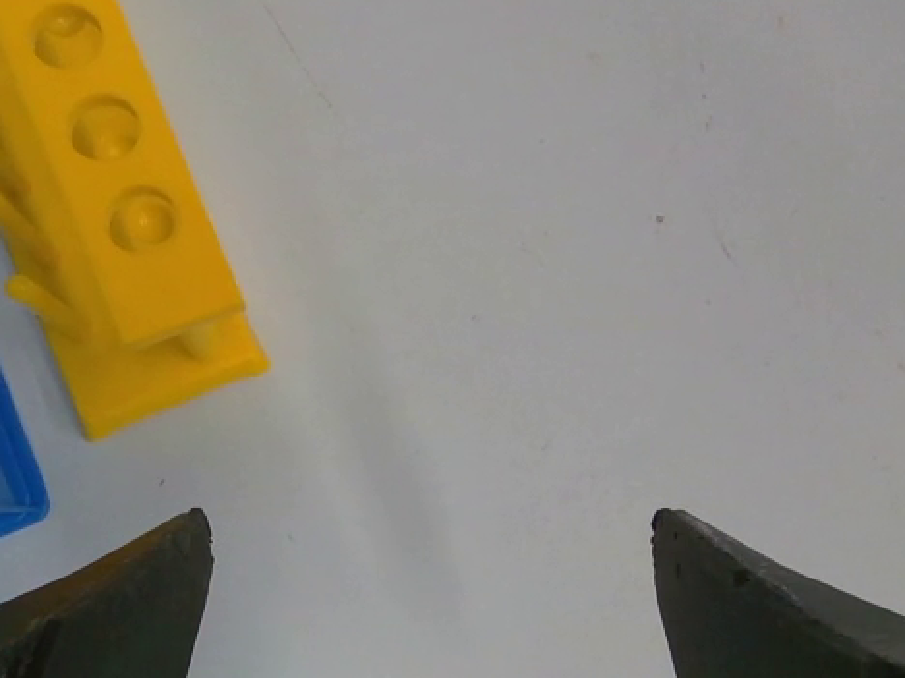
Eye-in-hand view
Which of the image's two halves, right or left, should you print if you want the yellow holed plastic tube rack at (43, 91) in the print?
left

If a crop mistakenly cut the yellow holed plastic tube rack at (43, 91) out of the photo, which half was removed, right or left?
left

